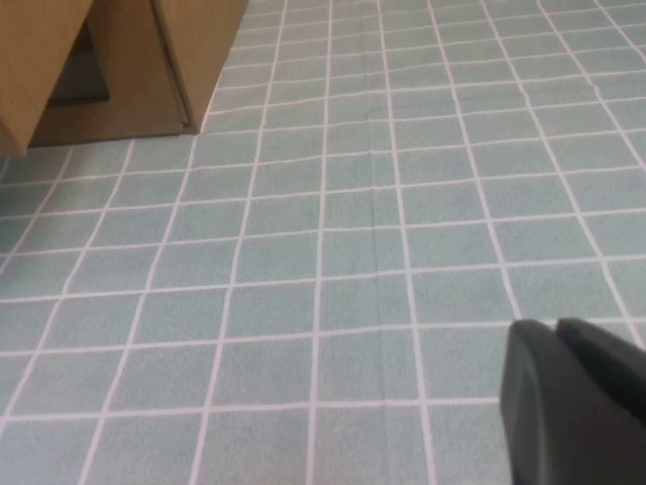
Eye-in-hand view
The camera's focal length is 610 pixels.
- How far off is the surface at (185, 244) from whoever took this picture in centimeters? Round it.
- 36 centimetres.
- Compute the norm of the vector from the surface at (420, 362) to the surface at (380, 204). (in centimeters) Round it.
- 12 centimetres.
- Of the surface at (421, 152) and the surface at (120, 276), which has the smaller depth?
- The surface at (120, 276).
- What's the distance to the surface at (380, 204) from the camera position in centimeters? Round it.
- 36 centimetres.
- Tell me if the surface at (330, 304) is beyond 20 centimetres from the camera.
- Yes.
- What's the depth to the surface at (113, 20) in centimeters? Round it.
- 38 centimetres.
